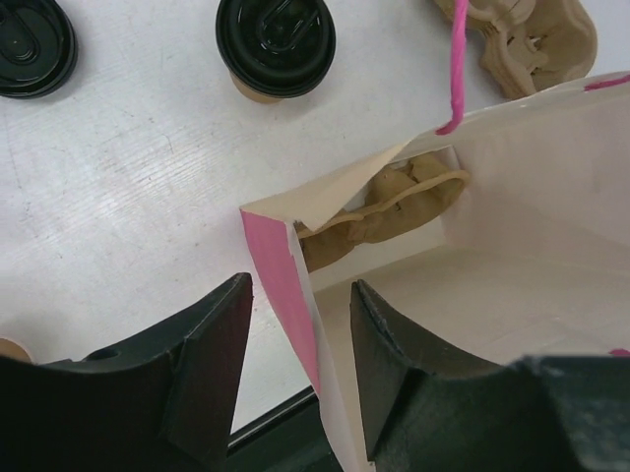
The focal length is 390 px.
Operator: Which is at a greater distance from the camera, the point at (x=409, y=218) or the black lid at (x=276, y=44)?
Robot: The point at (x=409, y=218) sits farther back.
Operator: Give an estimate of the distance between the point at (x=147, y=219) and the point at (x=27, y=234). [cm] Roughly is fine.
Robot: Just about 10 cm.
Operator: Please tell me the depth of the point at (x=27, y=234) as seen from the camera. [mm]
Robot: The point at (x=27, y=234) sits about 338 mm away.
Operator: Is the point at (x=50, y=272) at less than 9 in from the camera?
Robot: no
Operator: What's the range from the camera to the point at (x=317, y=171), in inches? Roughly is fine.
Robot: Somewhere near 16 in.
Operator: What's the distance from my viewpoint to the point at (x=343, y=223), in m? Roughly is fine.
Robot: Approximately 0.36 m.
